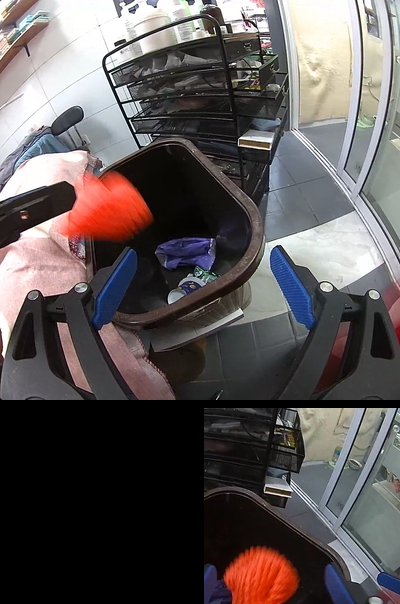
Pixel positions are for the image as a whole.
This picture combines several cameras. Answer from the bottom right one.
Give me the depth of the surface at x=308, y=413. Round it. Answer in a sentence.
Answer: The z-distance from the camera to the surface at x=308, y=413 is 58 in.
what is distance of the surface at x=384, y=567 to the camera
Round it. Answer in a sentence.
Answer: Seen from the camera, the surface at x=384, y=567 lies at a depth of 41 in.
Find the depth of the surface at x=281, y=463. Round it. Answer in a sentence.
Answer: From where the picture was taken, the surface at x=281, y=463 is about 21 in away.
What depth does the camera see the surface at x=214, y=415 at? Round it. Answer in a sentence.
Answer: The photo places the surface at x=214, y=415 at a depth of 17 in.
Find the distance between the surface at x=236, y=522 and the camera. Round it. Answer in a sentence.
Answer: By my estimate, the surface at x=236, y=522 is 14 in from the camera.
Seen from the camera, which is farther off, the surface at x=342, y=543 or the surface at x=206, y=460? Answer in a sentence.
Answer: Of the pair the surface at x=342, y=543 and the surface at x=206, y=460, the one farther out is the surface at x=342, y=543.
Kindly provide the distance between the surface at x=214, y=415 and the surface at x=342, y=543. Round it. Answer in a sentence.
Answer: As the crow flies, the surface at x=214, y=415 to the surface at x=342, y=543 is 42 in.
